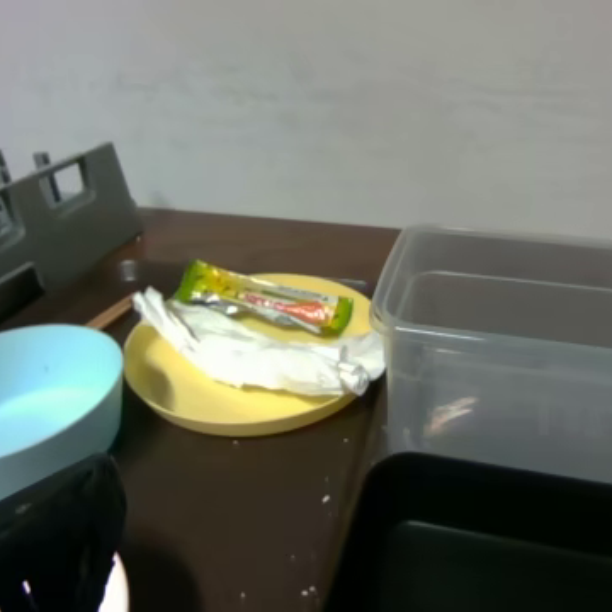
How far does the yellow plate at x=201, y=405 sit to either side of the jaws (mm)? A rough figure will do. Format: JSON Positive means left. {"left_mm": 123}
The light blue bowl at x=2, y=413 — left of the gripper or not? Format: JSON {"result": true}
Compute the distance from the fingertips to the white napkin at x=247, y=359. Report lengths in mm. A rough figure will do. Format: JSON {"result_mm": 285}
